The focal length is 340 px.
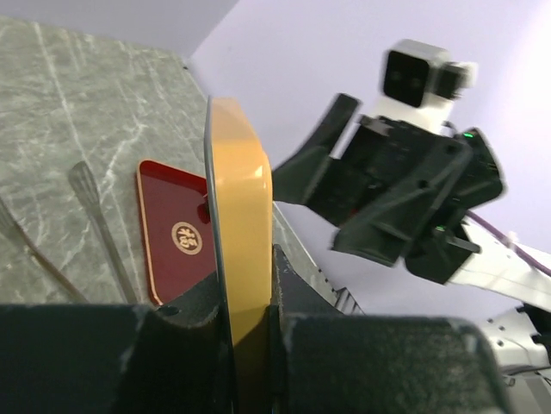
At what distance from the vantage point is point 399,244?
0.244 metres

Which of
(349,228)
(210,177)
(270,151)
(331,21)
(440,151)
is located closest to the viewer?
(210,177)

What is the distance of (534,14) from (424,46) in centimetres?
50.5

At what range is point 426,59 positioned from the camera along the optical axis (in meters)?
0.248

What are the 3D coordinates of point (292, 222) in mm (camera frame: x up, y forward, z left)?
(-33, 865, -46)

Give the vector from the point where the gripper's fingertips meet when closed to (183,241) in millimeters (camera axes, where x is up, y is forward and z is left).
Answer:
(-32, 367, 133)

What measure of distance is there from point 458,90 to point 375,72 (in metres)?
0.489

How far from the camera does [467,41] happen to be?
2.048ft

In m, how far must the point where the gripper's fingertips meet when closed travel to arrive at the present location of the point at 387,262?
0.125

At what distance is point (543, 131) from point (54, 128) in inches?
31.78

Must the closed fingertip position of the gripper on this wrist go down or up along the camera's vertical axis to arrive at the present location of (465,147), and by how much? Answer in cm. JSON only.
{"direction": "up", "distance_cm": 6.0}

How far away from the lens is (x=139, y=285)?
0.424m

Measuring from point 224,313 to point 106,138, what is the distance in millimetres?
510

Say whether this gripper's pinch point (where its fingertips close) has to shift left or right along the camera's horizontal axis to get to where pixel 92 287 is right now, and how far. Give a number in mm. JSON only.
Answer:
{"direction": "left", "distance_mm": 199}

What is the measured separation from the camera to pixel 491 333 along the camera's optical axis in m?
0.466

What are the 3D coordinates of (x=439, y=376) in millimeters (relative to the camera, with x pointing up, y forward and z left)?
(-15, 30, -15)

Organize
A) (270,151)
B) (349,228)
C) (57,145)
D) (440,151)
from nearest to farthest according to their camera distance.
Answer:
1. (349,228)
2. (440,151)
3. (57,145)
4. (270,151)

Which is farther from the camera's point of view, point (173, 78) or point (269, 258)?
point (173, 78)

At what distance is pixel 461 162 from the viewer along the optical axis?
0.747 ft

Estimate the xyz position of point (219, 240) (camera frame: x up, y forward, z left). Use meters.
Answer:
(-0.007, 0.071, 0.012)

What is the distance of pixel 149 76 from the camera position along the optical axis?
67.1cm

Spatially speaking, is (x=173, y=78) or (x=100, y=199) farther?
(x=173, y=78)

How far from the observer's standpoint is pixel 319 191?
0.965 ft

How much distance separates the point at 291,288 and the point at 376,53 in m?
0.718

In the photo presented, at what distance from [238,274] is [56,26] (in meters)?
0.657

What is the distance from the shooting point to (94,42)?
59.1 centimetres

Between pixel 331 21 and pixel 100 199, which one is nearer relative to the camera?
pixel 100 199
